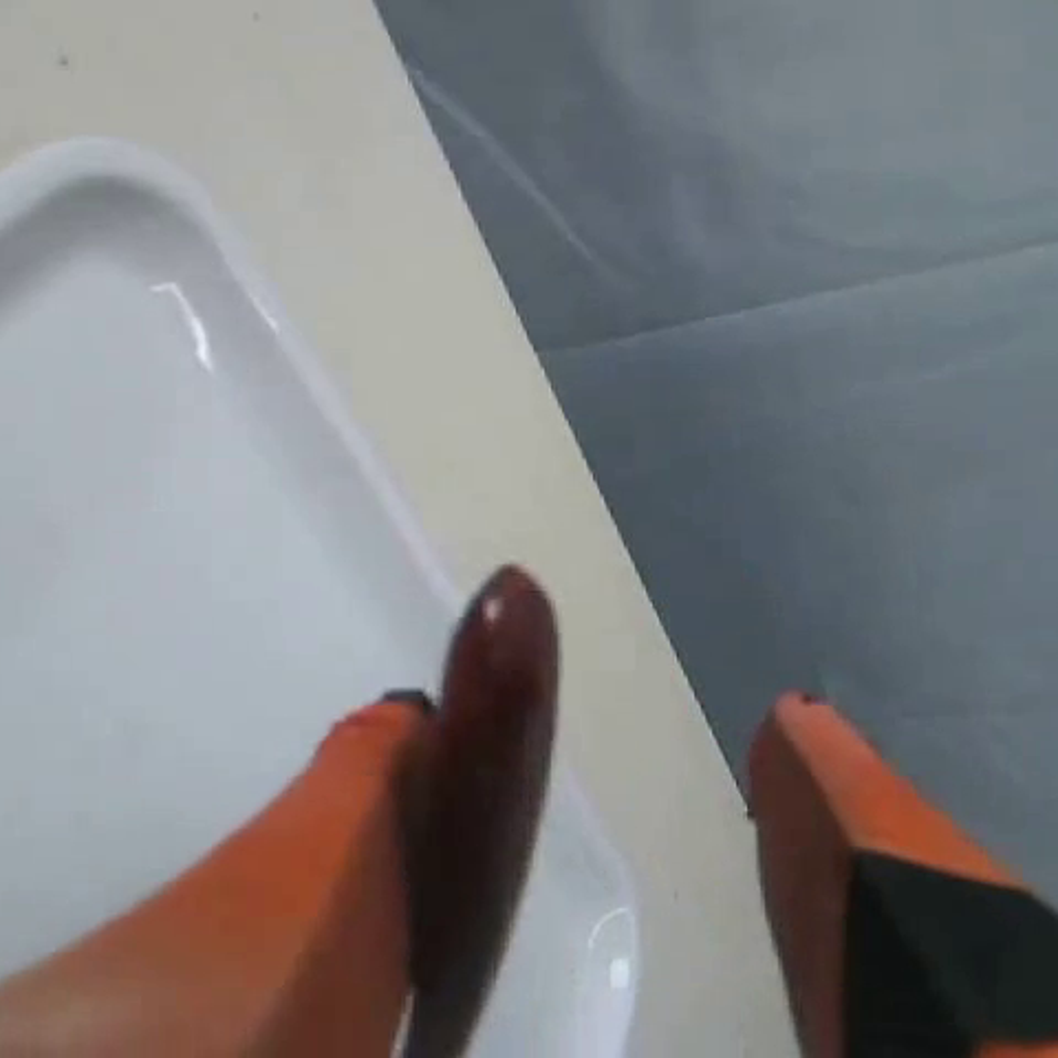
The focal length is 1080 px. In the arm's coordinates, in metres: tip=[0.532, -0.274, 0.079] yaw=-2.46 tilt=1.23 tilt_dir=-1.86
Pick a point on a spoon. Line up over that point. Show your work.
Spoon: at (483, 761)
Going straight down, the gripper lands at: (25, 756)
Error right in the image ≈ -0.019 m, ignoring height (the point only appears right of the landing spot because of the viewpoint)
Error up in the image ≈ 0.001 m
Image right, in the arm's axes = (cos(yaw), sin(yaw)) = (cos(-2.46), sin(-2.46)) = (-0.777, -0.630)
Image up, in the arm's axes = (-sin(yaw), cos(yaw)) = (0.630, -0.777)
Move = error right × image right + error up × image up = -0.019 × (-0.777, -0.630) + 0.001 × (0.630, -0.777) = (0.015, 0.011) m
New position = tip + move = (0.532, -0.274) + (0.015, 0.011) = (0.547, -0.263) m
Distance to move = √(0.015² + 0.011²) = 0.019 m
Lined up to begin with (within 0.02 m)? 0.019 < 0.02, so yes
